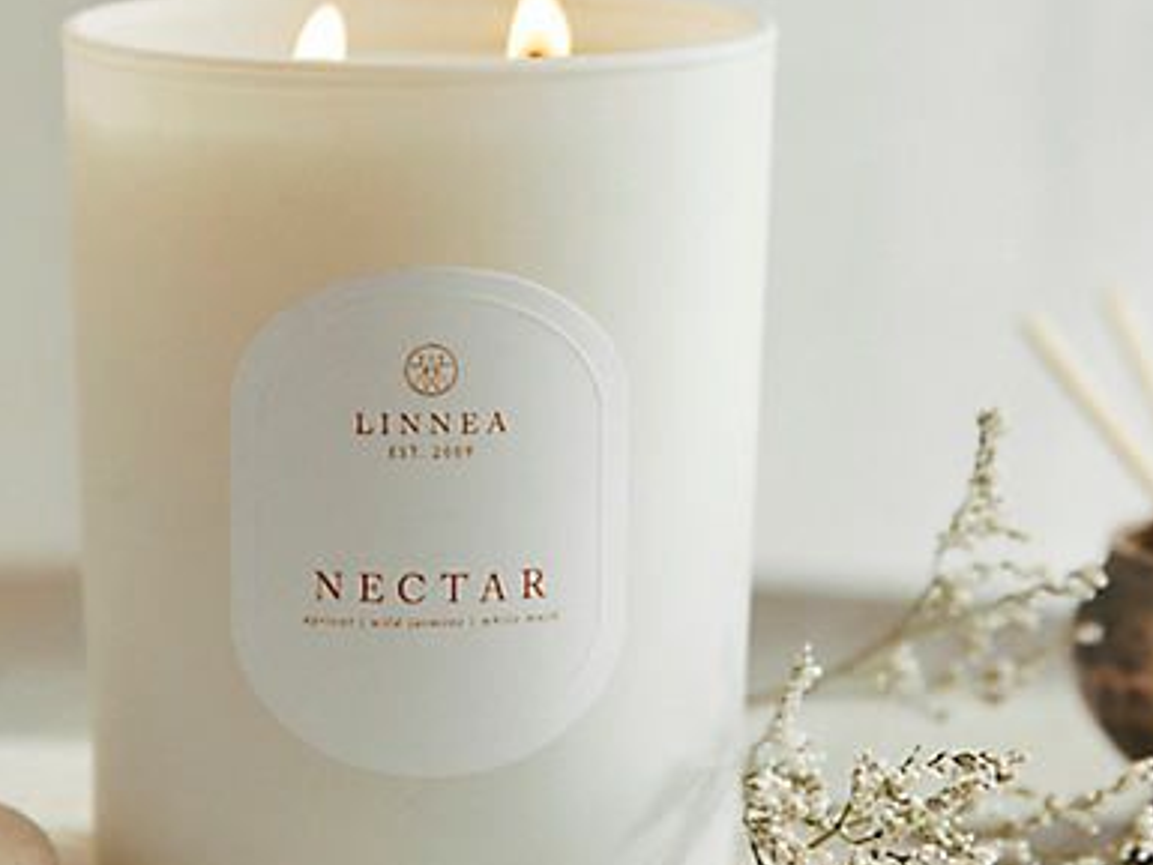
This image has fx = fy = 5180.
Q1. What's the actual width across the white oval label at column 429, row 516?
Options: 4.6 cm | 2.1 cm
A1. 4.6 cm

